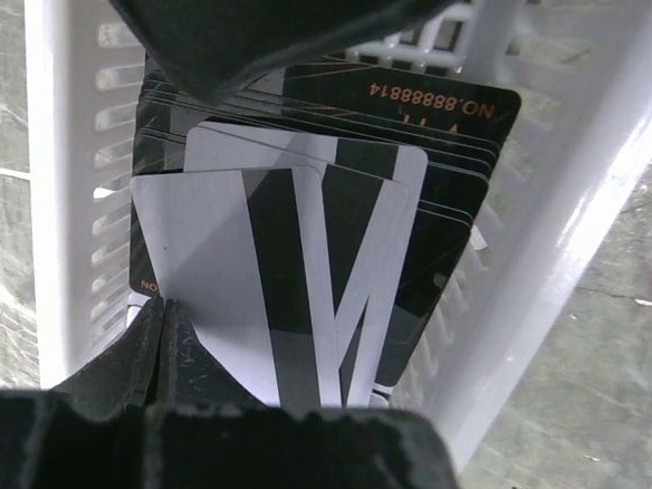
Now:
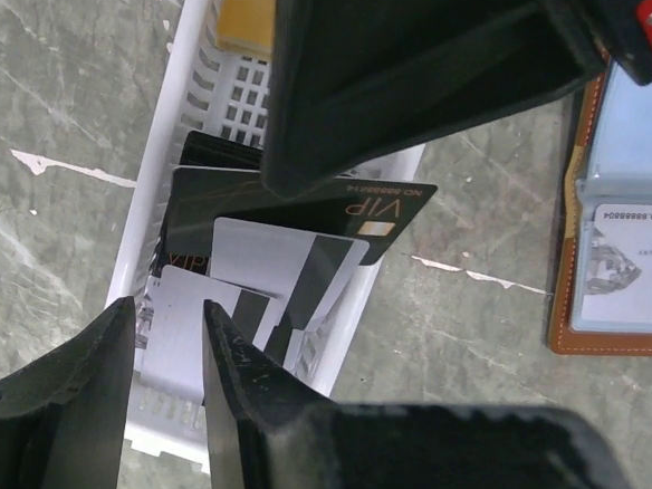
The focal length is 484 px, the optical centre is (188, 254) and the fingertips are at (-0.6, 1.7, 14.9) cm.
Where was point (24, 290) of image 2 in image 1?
[12, 333]
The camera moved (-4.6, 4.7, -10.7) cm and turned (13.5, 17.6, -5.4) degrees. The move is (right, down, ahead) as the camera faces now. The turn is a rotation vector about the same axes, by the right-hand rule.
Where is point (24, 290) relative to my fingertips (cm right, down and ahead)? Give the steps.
Match in image 1: (12, 333)
Lens distortion: small
With the camera's turn undone = (12, 333) rotated by (-13.5, -17.6, 5.4) degrees = (-223, 456)
Parallax in x = -223 - 24 = -247 px
Pixels from centre = -223 - 188 = -411 px
Depth = (focal length · move right - pixels from centre · move ahead) / parallax = (484 · (-4.6) - (-411) · (-10.7)) / (-247) = (-2226.4 - 4397.7) / (-247) = -6624.1 / (-247) = 26.8 cm
Right of the camera = (x - centre x) · depth / focal length = (24 - 188) · 26.8 / 484 = -9.1 cm
Down from the camera = (y - centre y) · depth / focal length = (290 - 254) · 26.8 / 484 = 2.0 cm
From the fingertips = (right, down, depth) - fingertips = (-9.1, 2.0, 26.8) - (-0.6, 1.7, 14.9) = (-8.5, 0.3, 11.9) cm
If I closed now, would that point be between the fingertips? no
